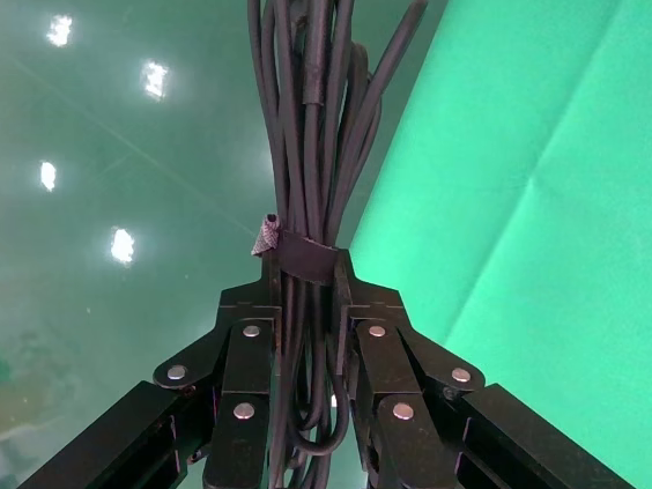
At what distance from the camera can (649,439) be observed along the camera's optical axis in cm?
36.9

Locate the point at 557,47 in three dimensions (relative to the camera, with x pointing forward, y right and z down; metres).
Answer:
(0.356, 0.154, -0.132)

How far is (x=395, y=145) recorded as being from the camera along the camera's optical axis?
432mm

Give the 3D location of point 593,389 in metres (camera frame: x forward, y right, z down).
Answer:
(0.384, 0.195, 0.106)

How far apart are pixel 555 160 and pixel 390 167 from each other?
0.127m

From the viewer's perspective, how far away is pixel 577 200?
1.203 ft

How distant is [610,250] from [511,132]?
10.6 centimetres

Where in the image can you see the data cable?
(309, 138)

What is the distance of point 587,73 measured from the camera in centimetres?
35.0

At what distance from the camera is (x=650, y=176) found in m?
0.342

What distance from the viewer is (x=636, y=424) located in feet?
1.221

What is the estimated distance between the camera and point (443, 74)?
399 mm

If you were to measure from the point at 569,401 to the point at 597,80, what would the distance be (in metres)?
0.232

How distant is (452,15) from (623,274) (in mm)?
222

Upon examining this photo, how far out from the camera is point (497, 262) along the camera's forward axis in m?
0.404
